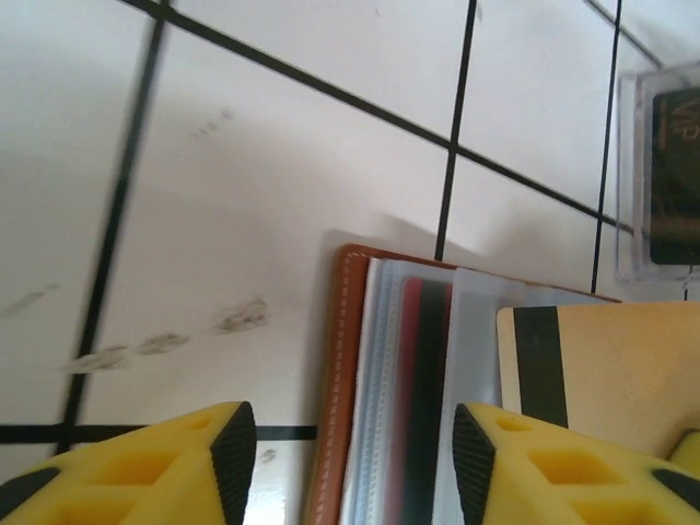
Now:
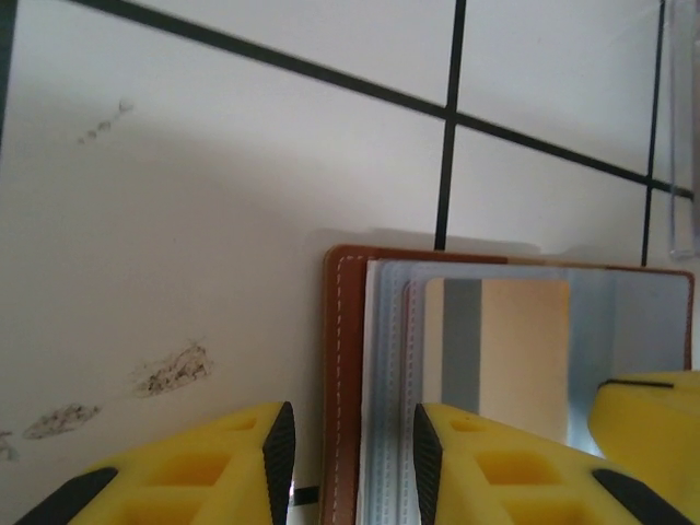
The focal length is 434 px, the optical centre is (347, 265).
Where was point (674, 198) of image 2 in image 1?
[618, 232]
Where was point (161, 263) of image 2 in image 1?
[240, 233]
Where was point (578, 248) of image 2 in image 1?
[543, 262]
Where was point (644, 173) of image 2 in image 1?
[596, 209]
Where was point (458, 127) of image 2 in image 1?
[458, 157]
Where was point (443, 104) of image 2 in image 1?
[448, 138]
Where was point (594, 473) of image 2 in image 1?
on the gripper
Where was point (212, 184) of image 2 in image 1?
[280, 178]
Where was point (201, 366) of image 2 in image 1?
[262, 316]
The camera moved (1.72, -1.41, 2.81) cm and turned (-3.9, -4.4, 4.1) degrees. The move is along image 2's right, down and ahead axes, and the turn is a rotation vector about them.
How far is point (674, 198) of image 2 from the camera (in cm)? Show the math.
Same point in image 1: (618, 232)
Lens distortion: small
With the camera's turn undone = (618, 232) rotated by (3.9, 4.4, -4.1) degrees = (665, 178)
Parallax in y = 178 − 198 = -20 px
Pixels from centre = 178 − 265 = -87 px
Depth = (focal length × move down − pixels from centre × move ahead) ÷ parallax = (434 × (-1.41) − (-87) × 2.81) ÷ (-20) = (-611.94 − (-244.47)) ÷ (-20) = -367.47 ÷ (-20) = 18.4 cm
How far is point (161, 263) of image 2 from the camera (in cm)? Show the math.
Same point in image 1: (240, 233)
Lens distortion: small
With the camera's turn undone = (240, 233) rotated by (3.9, 4.4, -4.1) degrees = (271, 210)
Parallax in x = 271 − 161 = 110 px
Pixels from centre = 271 − 347 = -76 px
Depth = (focal length × move right − pixels from centre × move ahead) ÷ parallax = (434 × 1.72 − (-76) × 2.81) ÷ 110 = (746.48 − (-213.56)) ÷ 110 = 960.04 ÷ 110 = 8.7 cm
